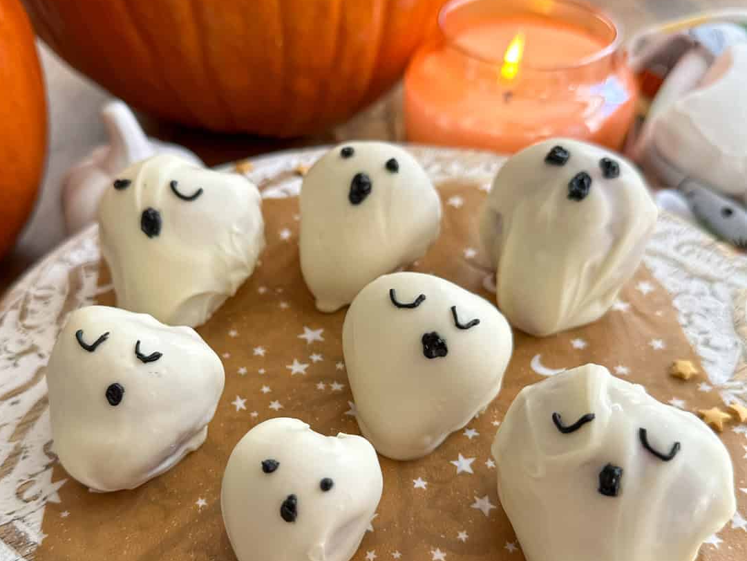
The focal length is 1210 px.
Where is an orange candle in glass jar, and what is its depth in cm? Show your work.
Position in the image: (519, 75)
Edges: (405, 80), (628, 70)
Size in pixels = sqrt((628 - 405)**2 + (80 - 70)**2) = 223 px
Actual size ~ 6.3 cm
Distance = focal length * actual size / size in pixels = 1210 * 6.3 / 223 = 34.2 cm
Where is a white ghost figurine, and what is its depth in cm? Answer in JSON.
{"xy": [609, 488], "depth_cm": 23.5}
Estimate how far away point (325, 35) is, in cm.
32.8
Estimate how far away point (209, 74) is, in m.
0.340
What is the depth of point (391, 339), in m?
0.264
